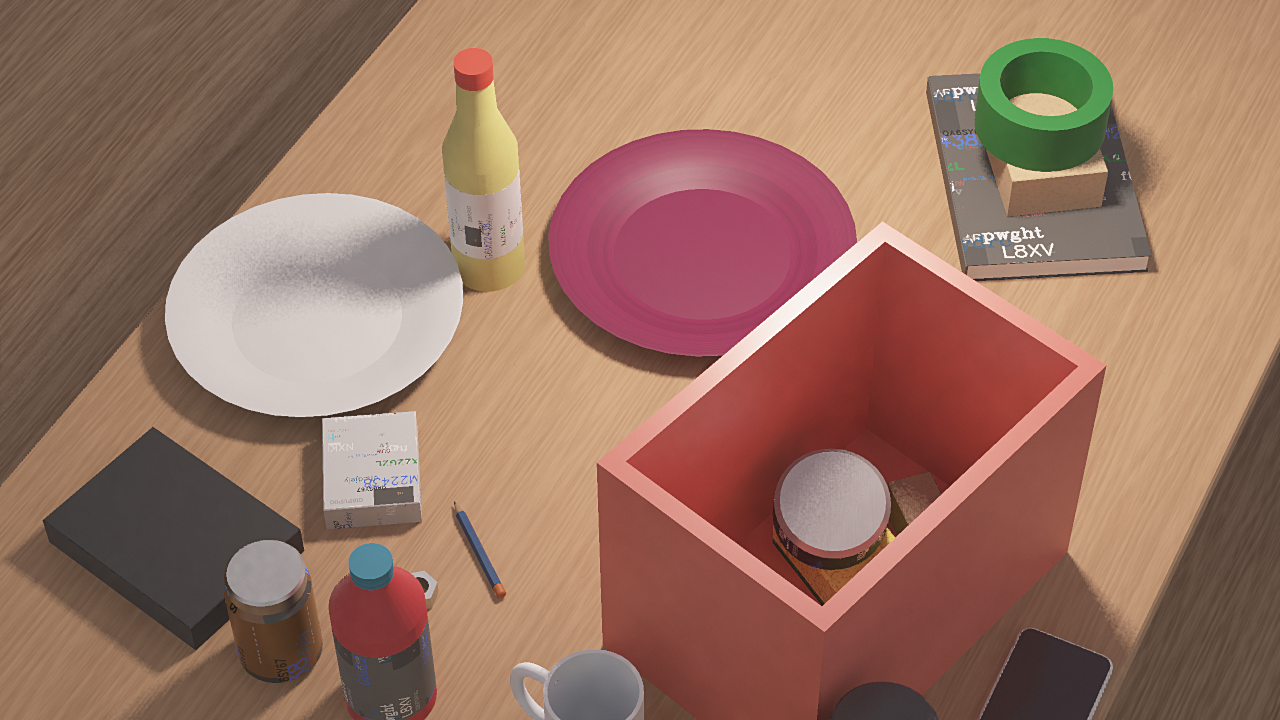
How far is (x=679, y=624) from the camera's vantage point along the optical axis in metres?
1.75

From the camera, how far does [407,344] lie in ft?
6.68

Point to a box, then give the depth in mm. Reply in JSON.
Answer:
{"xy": [165, 533], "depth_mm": 1892}

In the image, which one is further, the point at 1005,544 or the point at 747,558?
the point at 1005,544

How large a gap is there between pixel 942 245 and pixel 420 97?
0.48 m

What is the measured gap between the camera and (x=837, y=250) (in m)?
2.09

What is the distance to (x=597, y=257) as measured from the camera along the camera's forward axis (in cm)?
209.7

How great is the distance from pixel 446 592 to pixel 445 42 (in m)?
0.60

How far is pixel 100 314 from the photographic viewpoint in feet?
9.51

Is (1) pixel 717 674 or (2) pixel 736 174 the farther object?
(2) pixel 736 174

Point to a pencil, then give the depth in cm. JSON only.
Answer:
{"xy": [480, 552], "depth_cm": 190.6}

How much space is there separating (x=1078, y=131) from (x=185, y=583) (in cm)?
79.7

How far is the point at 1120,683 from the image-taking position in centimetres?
185.7

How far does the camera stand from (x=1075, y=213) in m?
2.11

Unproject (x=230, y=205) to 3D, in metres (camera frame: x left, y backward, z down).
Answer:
(0.487, -3.007, -0.184)

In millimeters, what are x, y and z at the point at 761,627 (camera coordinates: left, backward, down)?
(-80, -1662, 176)

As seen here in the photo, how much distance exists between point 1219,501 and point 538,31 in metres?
0.95

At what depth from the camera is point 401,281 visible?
2.08 meters

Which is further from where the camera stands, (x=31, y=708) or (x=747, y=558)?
(x=31, y=708)
